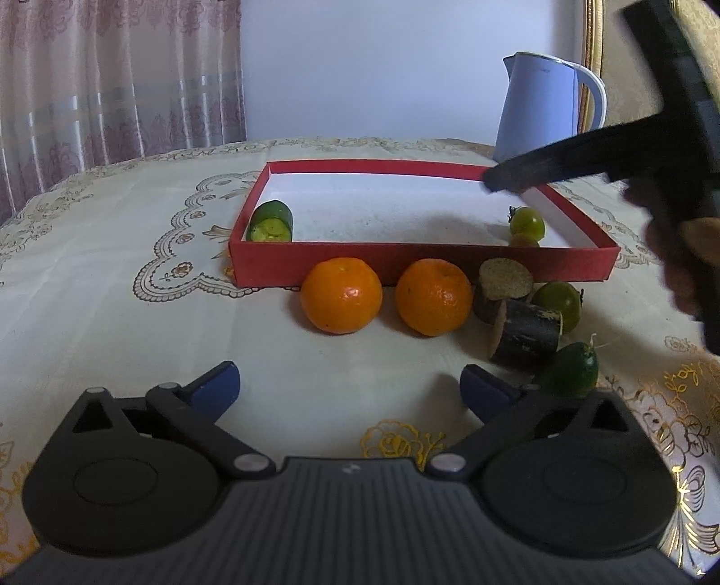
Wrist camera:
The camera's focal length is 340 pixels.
If the blue kettle were nudged slightly rightward in the image, would it get farther sideways from the orange at <341, 293>? yes
Slicing the image top to bottom at a point between the blue kettle and the orange at <341, 293>, would the blue kettle be in the right or left half? right
If a waterline drawn on the image rose steadily from its bottom edge, which of the orange at <341, 293> or the blue kettle would it reach first? the orange
With equal real widths, which would appear narrower in the image: the orange at <341, 293> or the blue kettle? the blue kettle
